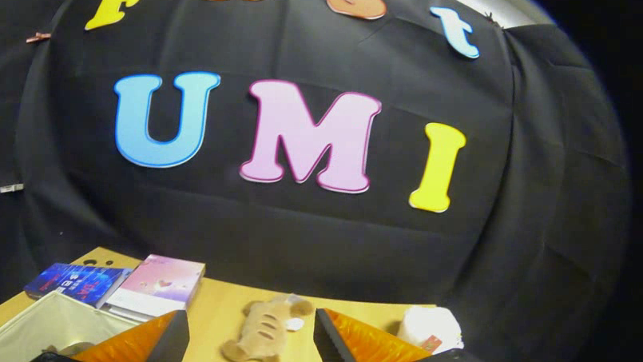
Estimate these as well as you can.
The small tan plush toy at (266, 332) appears at a camera distance of 405 millimeters.
Of the two, the pink book at (160, 286) and the surface at (400, 312), the one nearest the camera is the pink book at (160, 286).
The surface at (400, 312) lies at a distance from the blue book at (78, 281) of about 833 millimeters.
The distance between the lens and the blue book at (78, 281) is 353 millimeters.
A straight line from the pink book at (160, 286) to the small tan plush toy at (266, 332) would be 244 millimeters long.
When the surface at (166, 261) and the surface at (302, 361) are compared by distance to the camera, the closer is the surface at (302, 361).
The image puts the surface at (397, 57) at a depth of 685 millimeters.
From where the picture was taken, the surface at (228, 181) is about 675 millimeters away.
